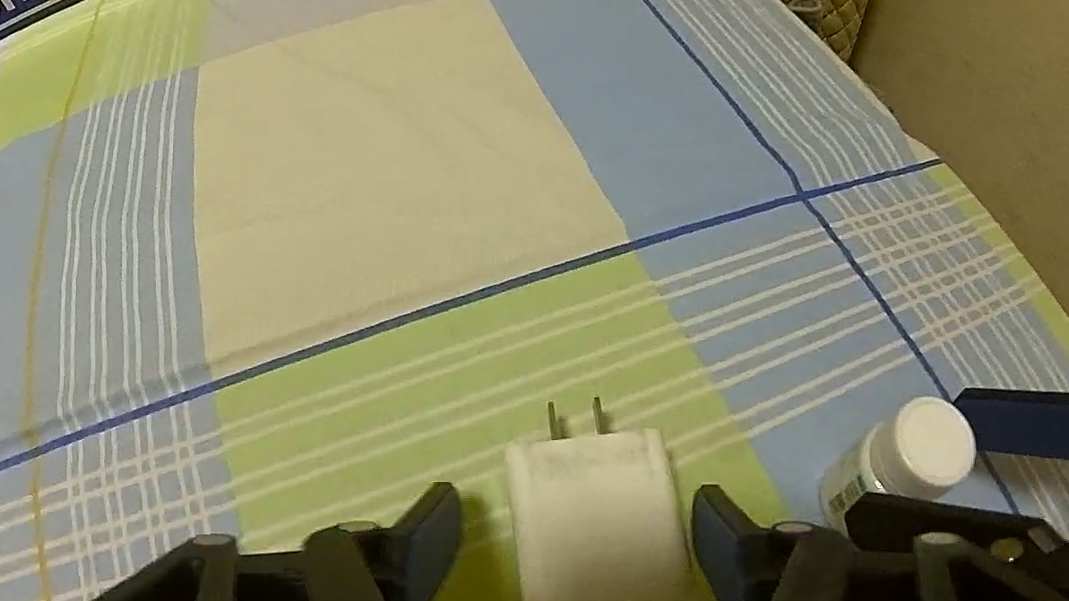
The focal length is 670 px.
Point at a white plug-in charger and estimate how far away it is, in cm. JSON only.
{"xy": [605, 568], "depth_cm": 13.2}
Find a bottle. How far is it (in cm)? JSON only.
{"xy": [923, 450], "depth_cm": 14.7}
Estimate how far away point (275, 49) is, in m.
0.266
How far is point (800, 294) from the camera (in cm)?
22.5
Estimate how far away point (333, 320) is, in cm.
20.2
